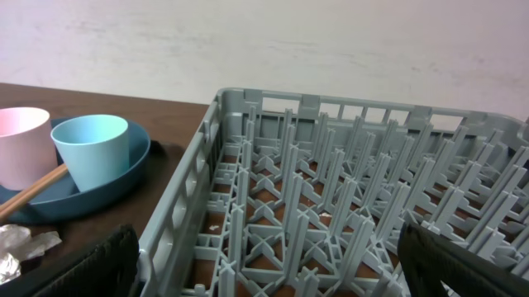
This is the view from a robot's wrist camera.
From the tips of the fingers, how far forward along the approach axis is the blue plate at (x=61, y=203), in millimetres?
142 millimeters
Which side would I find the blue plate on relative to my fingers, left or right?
left
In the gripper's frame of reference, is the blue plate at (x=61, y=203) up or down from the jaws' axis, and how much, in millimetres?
88 millimeters down
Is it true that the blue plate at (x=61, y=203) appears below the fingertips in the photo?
no
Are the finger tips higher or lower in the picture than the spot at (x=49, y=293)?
higher
